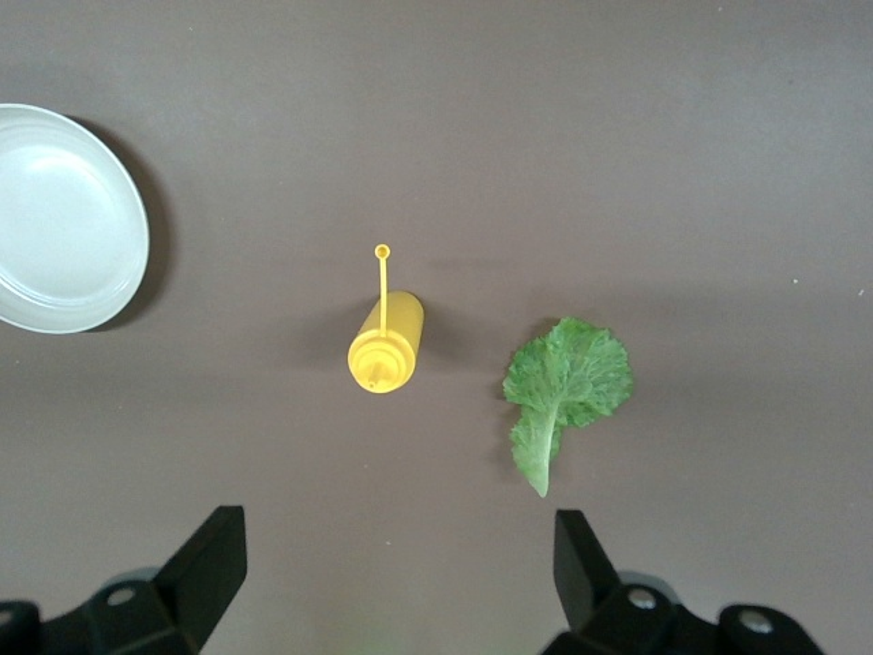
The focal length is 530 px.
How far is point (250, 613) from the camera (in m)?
0.604
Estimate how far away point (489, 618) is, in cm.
60.3
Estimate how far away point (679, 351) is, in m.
0.514
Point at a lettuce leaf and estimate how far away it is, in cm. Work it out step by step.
Location: (568, 378)
Opposite edges: (513, 444), (609, 331)
Span in the image = sqrt((609 - 513)^2 + (444 - 331)^2) = 148 px
Real span ≈ 14.2 cm
Depth = focal length * real span / span in the image = 530 * 14.2 / 148 = 50.9 cm
